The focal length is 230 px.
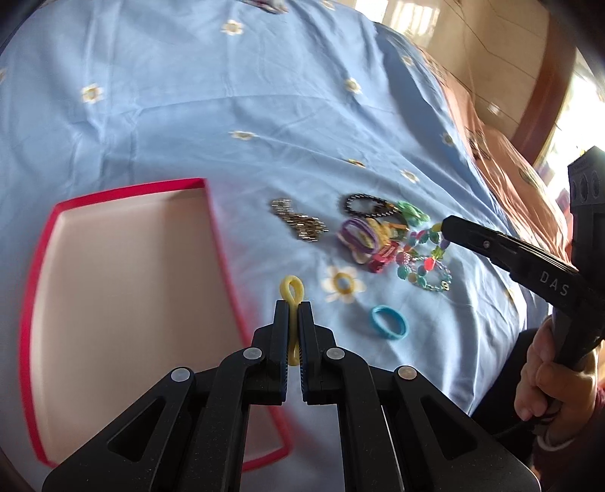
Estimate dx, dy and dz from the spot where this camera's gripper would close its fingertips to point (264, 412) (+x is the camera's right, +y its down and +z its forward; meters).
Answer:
(-0.019, 0.084, 0.009)

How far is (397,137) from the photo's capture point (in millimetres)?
527

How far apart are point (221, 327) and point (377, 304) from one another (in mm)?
149

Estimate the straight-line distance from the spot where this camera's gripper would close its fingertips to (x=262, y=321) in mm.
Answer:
68

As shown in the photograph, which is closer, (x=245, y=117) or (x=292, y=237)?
(x=292, y=237)

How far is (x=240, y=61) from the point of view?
37.0 cm

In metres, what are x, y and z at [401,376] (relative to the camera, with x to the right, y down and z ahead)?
(0.037, 0.043, 0.064)

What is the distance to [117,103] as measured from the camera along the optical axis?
0.279 meters

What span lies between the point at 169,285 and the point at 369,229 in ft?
0.708

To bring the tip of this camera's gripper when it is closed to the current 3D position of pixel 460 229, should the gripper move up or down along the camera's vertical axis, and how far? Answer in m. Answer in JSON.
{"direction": "up", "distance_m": 0.049}

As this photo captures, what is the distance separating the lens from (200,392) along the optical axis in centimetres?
6.4

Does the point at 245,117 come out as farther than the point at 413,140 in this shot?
No

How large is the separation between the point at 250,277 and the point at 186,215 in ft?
0.358

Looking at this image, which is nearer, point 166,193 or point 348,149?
point 166,193

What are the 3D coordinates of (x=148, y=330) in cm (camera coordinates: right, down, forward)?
(-12.0, 6.7, 16.0)

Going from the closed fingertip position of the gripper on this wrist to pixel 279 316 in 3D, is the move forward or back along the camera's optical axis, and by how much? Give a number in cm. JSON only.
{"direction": "back", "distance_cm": 2.5}

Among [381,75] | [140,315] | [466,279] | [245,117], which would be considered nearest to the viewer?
[140,315]

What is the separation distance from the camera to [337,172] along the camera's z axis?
0.348m

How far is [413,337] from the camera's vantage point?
19.3 cm

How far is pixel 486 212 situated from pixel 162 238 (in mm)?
726

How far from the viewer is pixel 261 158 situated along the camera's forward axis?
335mm

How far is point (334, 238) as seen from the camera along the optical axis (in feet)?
0.890

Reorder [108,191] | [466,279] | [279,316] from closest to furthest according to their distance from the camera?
[279,316] < [108,191] < [466,279]

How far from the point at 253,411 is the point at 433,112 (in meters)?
0.784

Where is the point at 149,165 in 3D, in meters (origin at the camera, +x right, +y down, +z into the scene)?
(-0.209, -0.124, 0.280)

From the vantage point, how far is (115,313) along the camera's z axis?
158mm

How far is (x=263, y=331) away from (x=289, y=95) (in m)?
0.499
